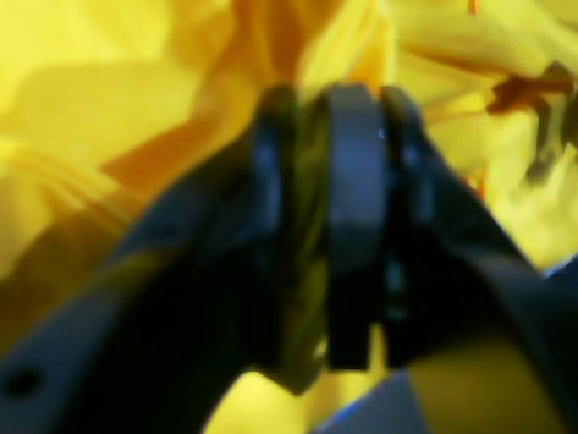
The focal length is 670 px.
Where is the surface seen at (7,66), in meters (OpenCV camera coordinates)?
(-0.071, -0.038, 0.171)

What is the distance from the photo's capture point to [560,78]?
1.043 ft

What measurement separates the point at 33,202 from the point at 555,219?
0.902 ft

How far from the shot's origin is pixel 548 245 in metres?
0.35

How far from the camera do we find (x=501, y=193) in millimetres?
313

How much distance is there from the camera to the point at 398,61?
269 millimetres

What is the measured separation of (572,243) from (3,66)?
30.9cm

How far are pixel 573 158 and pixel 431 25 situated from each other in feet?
0.45

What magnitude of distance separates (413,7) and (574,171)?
0.489 ft

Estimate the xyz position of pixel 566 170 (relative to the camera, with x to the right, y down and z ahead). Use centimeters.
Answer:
(15.2, -2.6, 35.2)

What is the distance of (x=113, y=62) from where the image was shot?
0.18 m

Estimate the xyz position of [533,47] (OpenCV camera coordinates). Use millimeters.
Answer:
(115, -79, 298)

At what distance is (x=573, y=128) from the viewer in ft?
1.15

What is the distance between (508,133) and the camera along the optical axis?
0.31 metres

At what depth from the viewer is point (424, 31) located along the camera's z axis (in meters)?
0.27

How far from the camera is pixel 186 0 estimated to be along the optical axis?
18.5cm
